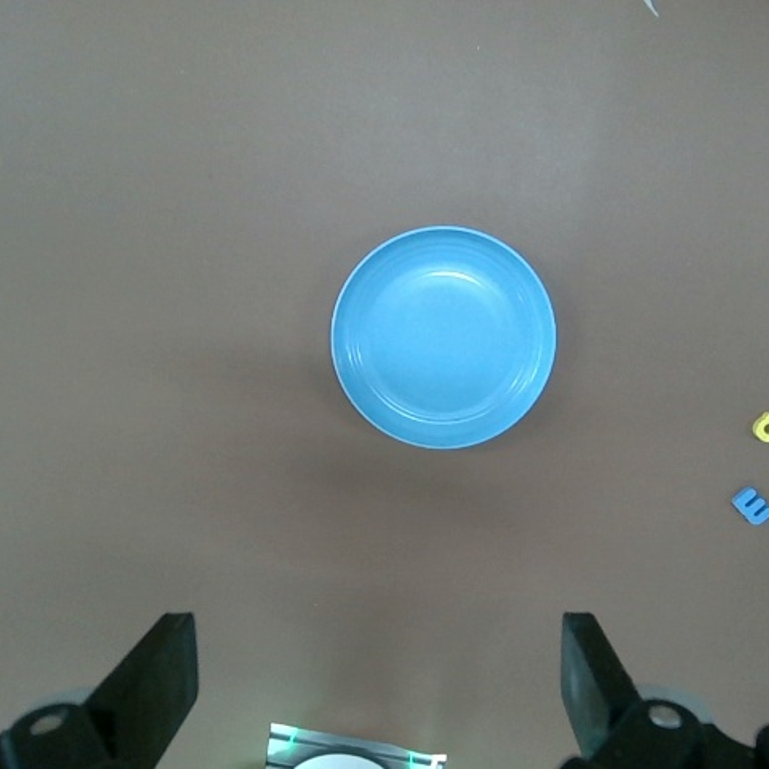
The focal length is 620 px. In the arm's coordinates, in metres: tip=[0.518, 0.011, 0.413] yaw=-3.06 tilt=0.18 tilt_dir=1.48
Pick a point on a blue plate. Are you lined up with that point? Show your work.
Blue plate: at (446, 337)
Spot straight below the gripper: (421, 339)
Offset right in the picture ≈ 0.022 m
Offset up in the picture ≈ 0.001 m
Picture right, in the arm's axes = (cos(yaw), sin(yaw)) = (cos(-3.06), sin(-3.06)) = (-0.997, -0.082)
Picture up, in the arm's axes = (-sin(yaw), cos(yaw)) = (0.082, -0.997)
Move = offset right × picture right + offset up × picture up = 0.022 × (-0.997, -0.082) + 0.001 × (0.082, -0.997) = (-0.022, -0.003) m
Goal = tip + move = (0.518, 0.011) + (-0.022, -0.003) = (0.496, 0.008) m
Distance to move = √((-0.022)² + (-0.003)²) = 0.022 m
Lined up (within 0.02 m)? 0.022 ≥ 0.02, so no
